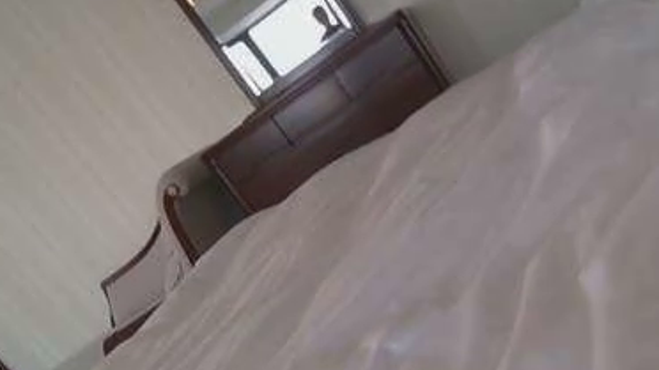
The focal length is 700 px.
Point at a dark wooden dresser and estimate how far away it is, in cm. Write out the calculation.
Location: (383, 75)
Edges: (225, 183), (428, 46)
Apparent span = √((428 − 225)² + (183 − 46)²) = 245 px
Actual span ≈ 115.0 cm
Distance from the camera = focal length × actual span / apparent span = 700 × 115.0 / 245 = 328.6 cm
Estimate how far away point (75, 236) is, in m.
3.986
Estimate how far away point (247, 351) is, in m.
0.701
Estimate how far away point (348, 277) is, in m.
0.712
